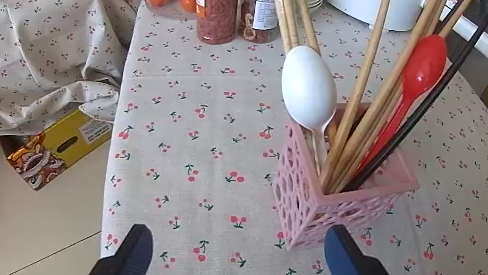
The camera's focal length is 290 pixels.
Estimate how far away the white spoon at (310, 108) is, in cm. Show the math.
True size ≈ 3.1 cm
Edges: (290, 116), (336, 98)
Apparent size = √((336 − 290)² + (116 − 98)²) = 49 px
Distance from the camera = focal length × true size / apparent size = 290 × 3.1 / 49 = 18.3 cm
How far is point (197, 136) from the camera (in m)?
0.297
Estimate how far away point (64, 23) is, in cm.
42.0
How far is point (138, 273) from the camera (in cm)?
9.4
